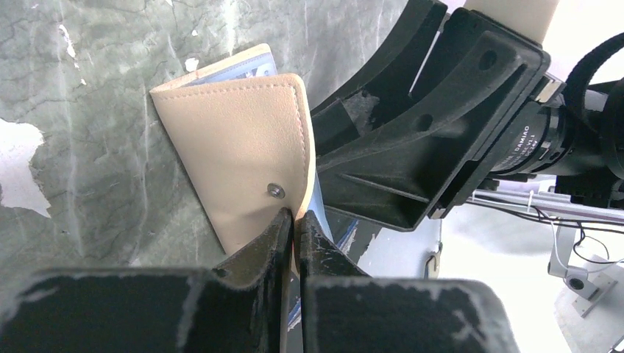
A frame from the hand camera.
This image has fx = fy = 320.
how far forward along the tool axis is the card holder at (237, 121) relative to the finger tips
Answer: 18 mm.
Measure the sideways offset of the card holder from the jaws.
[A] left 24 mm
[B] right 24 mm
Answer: [A] left 24 mm
